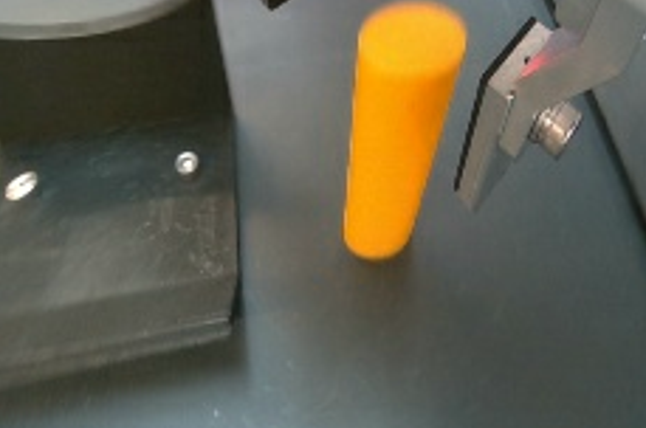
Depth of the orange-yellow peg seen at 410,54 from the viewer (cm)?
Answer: I'd estimate 13.3cm.
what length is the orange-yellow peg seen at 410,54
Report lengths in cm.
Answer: It comes to about 9.7cm.
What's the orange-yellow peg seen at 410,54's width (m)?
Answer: It's about 0.029m across.
